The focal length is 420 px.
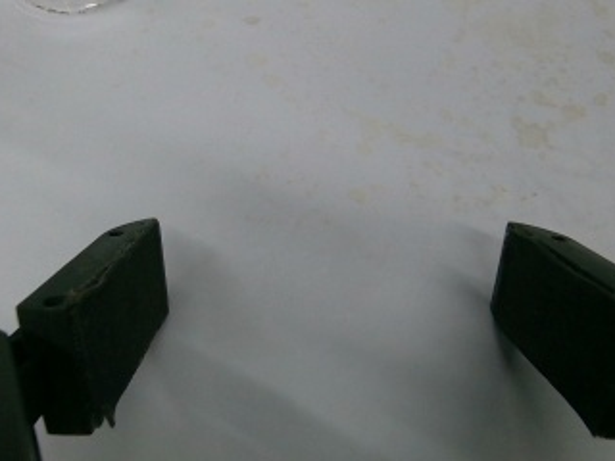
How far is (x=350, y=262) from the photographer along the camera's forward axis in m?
0.108

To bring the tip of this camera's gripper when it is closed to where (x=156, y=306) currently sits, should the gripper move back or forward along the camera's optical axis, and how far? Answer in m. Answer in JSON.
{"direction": "back", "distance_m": 0.024}

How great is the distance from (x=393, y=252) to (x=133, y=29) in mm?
119

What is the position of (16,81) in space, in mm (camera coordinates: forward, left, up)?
(131, 94, 48)

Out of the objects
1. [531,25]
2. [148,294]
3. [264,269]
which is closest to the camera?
[148,294]

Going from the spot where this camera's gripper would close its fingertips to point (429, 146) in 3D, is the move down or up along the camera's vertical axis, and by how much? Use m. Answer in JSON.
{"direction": "up", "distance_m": 0.032}

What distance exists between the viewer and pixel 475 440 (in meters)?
0.090

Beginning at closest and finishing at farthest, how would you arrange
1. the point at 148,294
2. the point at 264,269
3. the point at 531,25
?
the point at 148,294 < the point at 264,269 < the point at 531,25

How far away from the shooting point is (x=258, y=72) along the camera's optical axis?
0.452ft

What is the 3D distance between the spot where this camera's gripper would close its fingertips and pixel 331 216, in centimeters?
1.0

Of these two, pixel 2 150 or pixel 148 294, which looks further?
pixel 2 150

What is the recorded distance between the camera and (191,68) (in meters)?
0.137

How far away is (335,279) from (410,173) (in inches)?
1.57

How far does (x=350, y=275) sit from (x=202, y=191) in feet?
0.154

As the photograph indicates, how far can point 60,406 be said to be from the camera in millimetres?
61

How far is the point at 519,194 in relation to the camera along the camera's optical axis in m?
0.120

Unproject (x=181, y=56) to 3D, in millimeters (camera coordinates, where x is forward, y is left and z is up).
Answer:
(140, 43, 59)

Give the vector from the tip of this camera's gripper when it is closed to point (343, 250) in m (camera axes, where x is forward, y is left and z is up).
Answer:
(-0.004, -0.004, 0.001)

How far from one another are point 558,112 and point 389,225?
0.072 metres

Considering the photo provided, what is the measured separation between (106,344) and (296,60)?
111mm

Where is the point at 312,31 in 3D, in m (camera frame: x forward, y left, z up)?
(0.148, -0.002, 0.071)

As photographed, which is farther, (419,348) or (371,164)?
(371,164)

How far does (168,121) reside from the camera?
126 millimetres

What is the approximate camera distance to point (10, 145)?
0.120m

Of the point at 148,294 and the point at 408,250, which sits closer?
the point at 148,294

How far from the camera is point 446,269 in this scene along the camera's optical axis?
10.8cm

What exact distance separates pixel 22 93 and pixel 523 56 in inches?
6.61
